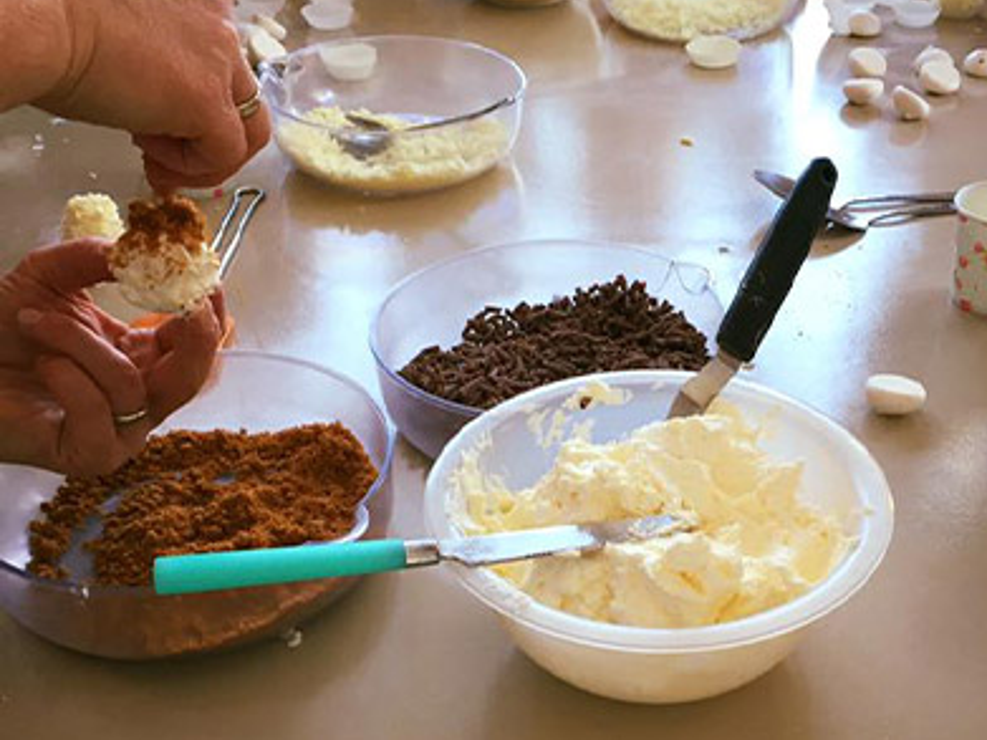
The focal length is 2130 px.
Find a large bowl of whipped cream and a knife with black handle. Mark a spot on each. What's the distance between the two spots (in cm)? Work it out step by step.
Large bowl of whipped cream: at (672, 584), depth ≈ 85.7 cm
Knife with black handle: at (763, 286), depth ≈ 97.1 cm
Gap across the image ≈ 12.8 cm
Depth gap = 97.1 - 85.7 = 11.4 cm
Total distance = √(gap across the image² + depth gap²) = √(12.8² + 11.4²) = 17.1 cm
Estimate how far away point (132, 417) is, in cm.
95.3
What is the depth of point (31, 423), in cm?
93.3
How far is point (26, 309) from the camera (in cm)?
97.2
